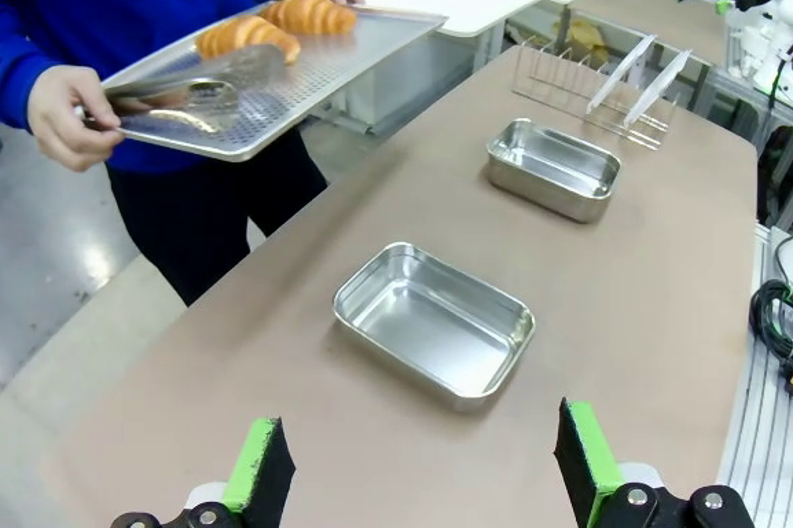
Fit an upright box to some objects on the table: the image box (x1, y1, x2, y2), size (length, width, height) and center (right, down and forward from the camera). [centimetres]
rectangular metal tray: [334, 242, 535, 411], [18.9, 13.2, 3.7], [3.5, 6.3, 51.9] cm

